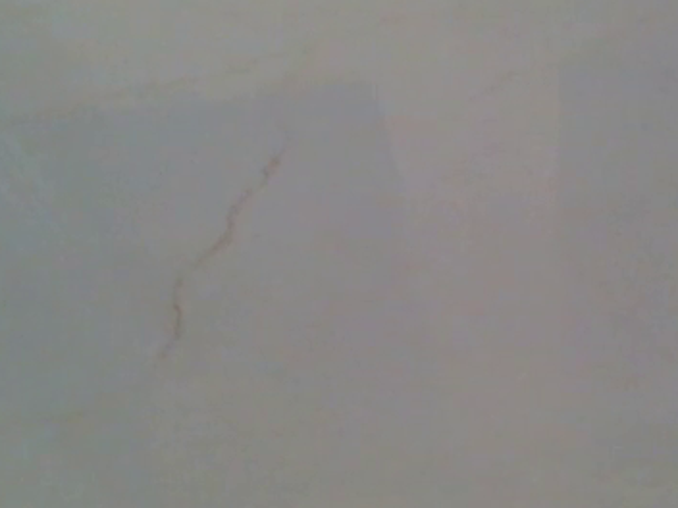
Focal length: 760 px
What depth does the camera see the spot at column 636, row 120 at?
24.8cm
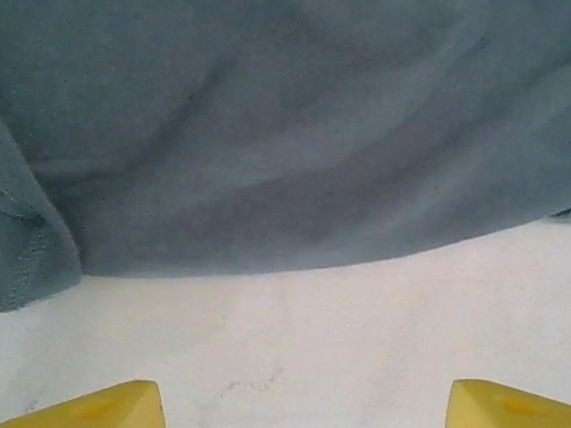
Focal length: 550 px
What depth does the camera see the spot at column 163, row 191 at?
19.7cm
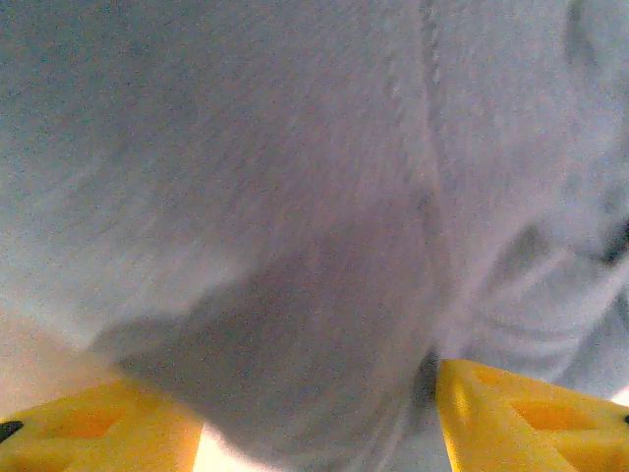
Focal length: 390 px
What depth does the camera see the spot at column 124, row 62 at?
9.4cm
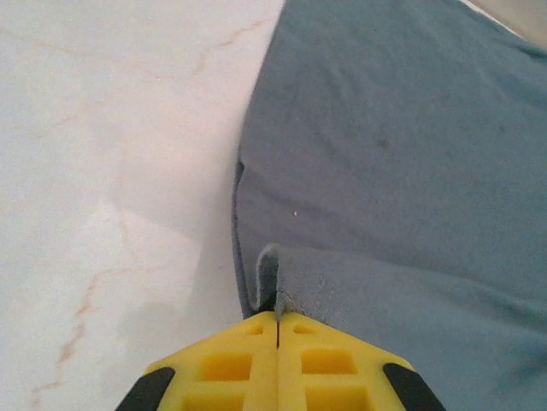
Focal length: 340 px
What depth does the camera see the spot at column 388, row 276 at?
25.0cm
